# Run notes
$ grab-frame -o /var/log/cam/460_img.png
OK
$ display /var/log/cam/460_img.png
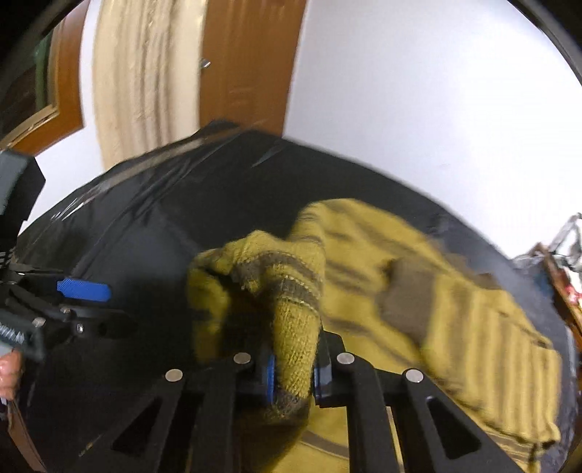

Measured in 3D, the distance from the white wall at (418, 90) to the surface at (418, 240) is 145.7 centimetres.
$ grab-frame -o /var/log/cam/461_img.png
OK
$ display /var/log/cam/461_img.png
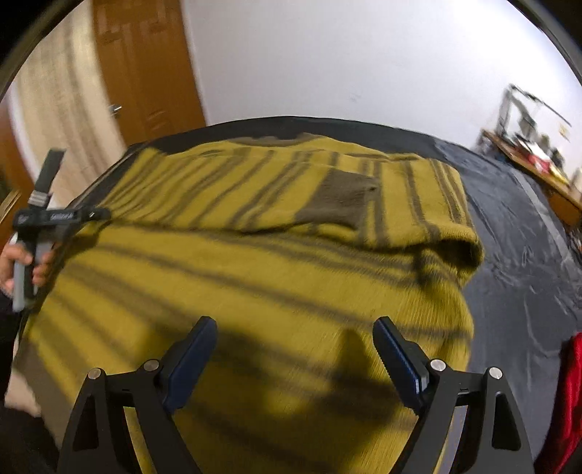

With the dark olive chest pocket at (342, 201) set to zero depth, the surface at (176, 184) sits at 5.7 centimetres.
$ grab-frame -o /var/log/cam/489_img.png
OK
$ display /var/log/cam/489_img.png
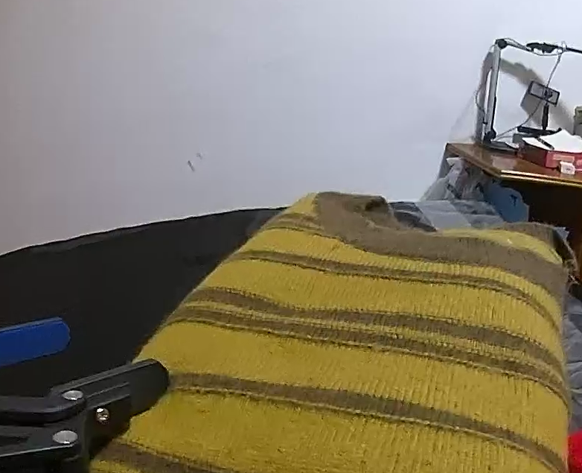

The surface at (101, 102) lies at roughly 156.8 centimetres from the camera.
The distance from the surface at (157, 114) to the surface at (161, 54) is 22.1 centimetres.
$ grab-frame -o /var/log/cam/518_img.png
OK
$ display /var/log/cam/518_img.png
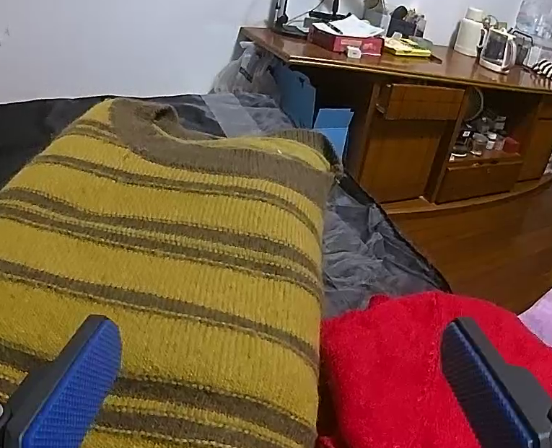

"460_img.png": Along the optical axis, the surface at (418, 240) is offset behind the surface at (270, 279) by 14.6 centimetres.
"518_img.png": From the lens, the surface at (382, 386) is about 21.8 centimetres away.
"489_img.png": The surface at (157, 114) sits 161.7 centimetres from the camera.
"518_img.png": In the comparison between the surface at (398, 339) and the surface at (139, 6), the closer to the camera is the surface at (398, 339).
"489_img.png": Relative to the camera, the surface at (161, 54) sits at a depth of 155.1 centimetres.
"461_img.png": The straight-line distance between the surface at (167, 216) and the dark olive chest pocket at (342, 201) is 19.0 centimetres.
